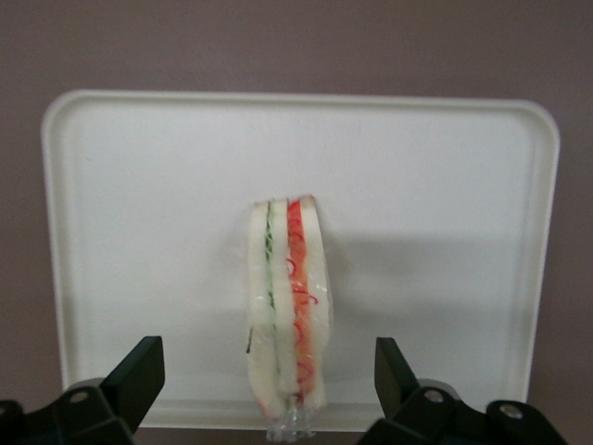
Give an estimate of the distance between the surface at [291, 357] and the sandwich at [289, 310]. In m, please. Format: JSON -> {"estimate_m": 0.029}
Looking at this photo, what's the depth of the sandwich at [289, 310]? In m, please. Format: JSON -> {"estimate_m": 0.221}
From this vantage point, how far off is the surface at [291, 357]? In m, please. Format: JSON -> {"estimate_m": 0.221}
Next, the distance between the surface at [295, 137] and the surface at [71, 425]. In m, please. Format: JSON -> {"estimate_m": 0.220}
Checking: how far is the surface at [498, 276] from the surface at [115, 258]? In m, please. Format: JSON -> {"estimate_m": 0.305}
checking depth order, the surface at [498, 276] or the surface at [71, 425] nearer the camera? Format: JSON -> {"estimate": "surface at [71, 425]"}
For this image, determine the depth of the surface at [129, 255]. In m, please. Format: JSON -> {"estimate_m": 0.283}
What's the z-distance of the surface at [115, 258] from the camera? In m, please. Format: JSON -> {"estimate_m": 0.283}
